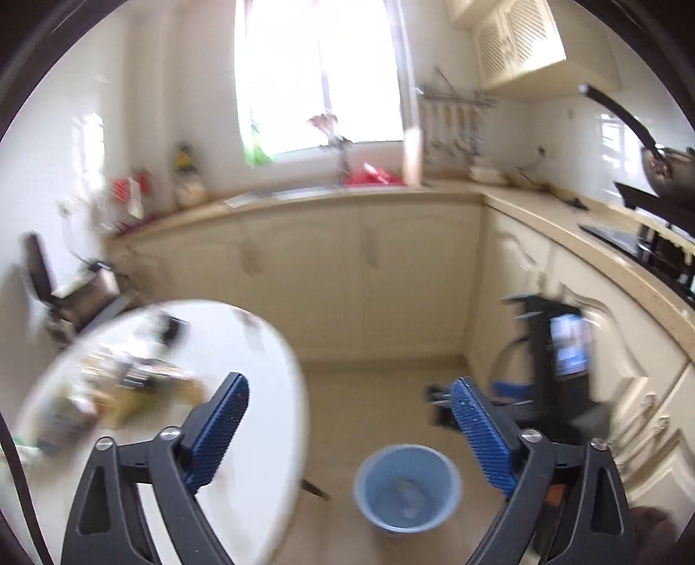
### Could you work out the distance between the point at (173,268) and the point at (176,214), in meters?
0.375

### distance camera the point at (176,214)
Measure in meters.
1.204

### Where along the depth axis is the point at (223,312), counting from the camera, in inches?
18.1

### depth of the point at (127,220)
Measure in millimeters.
1039

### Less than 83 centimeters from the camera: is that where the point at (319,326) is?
no

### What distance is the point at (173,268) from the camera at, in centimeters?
104.9

